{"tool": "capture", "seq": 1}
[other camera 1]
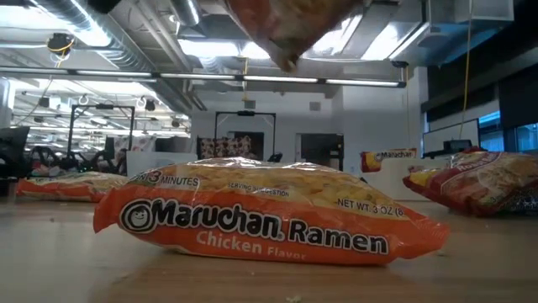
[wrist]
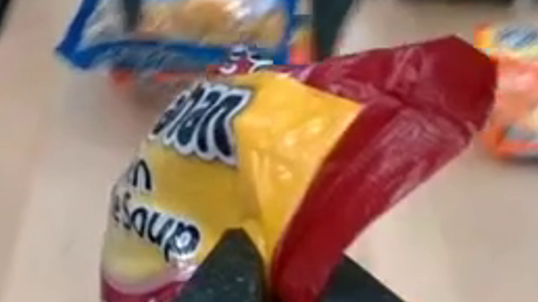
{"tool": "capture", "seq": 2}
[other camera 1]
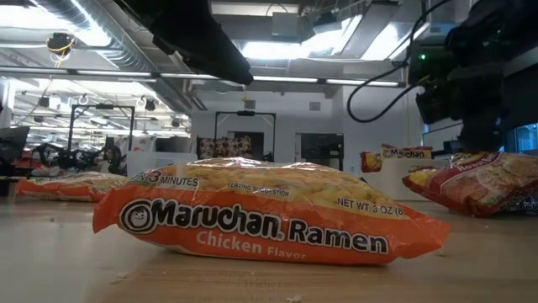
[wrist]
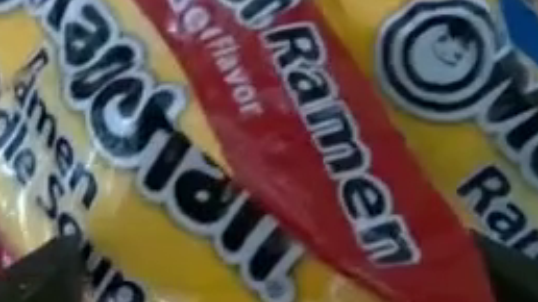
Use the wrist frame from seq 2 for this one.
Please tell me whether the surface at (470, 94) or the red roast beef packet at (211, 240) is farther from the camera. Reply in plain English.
Farther: the surface at (470, 94)
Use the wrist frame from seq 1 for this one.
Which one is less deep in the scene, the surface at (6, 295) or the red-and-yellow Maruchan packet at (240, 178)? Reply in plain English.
The red-and-yellow Maruchan packet at (240, 178) is the nearer one.
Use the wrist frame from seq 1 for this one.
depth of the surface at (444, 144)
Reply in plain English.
It's 96 mm away.
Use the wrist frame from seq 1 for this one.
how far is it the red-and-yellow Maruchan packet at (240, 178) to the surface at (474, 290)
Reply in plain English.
My estimate is 297 mm.
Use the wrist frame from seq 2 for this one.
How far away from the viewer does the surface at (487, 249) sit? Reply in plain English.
100 mm, roughly.
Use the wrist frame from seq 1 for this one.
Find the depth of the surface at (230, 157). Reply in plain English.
About 107 mm from the camera.
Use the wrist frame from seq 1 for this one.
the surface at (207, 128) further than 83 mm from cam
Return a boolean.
true
